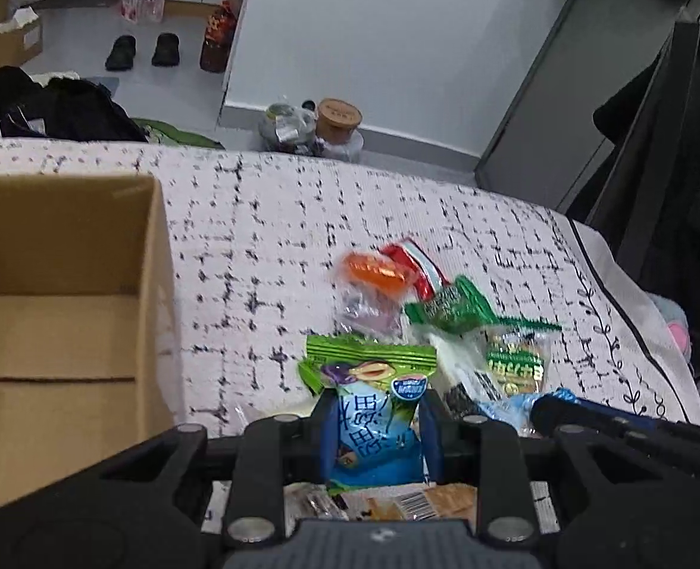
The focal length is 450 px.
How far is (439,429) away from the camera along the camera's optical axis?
10.6 centimetres

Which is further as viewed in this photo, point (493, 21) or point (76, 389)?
point (493, 21)

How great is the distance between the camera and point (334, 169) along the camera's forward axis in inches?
17.48

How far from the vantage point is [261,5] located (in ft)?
3.475

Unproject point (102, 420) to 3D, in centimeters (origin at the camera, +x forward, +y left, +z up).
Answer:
(21.9, 14.5, -7.7)

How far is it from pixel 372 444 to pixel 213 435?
0.468ft

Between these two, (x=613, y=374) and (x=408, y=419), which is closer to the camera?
(x=408, y=419)

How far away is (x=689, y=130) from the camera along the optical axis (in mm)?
341

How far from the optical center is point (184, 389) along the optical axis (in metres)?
0.253

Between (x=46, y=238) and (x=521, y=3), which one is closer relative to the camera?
(x=46, y=238)

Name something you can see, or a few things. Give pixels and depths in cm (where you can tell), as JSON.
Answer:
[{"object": "grey door", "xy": [596, 92]}, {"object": "bed", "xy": [387, 205], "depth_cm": 42.0}]

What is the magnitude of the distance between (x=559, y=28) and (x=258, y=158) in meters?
1.243

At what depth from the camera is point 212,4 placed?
6.511ft

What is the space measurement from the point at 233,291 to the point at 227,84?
1.195 metres

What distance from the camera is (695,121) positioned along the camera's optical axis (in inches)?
13.44

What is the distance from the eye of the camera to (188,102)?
4.452 feet

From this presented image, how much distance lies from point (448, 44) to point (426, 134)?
0.340m

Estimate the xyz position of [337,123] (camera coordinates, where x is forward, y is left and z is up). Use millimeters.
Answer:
(1207, 41, 458)
